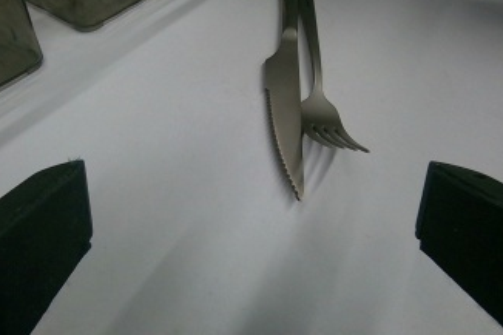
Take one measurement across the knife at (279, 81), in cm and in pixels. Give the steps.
Real span ≈ 2.0 cm
Endpoints: (266, 82), (298, 81)
Apparent span = √((298 - 266)² + (82 - 81)²) = 32 px
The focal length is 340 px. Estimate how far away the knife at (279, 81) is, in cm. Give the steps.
Depth = focal length × real span / apparent span = 340 × 2.0 / 32 = 21.2 cm
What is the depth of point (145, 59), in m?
0.200
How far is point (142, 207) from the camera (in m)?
0.144
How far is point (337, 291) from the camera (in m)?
0.133
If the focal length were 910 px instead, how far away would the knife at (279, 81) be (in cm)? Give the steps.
Depth = focal length × real span / apparent span = 910 × 2.0 / 32 = 56.9 cm
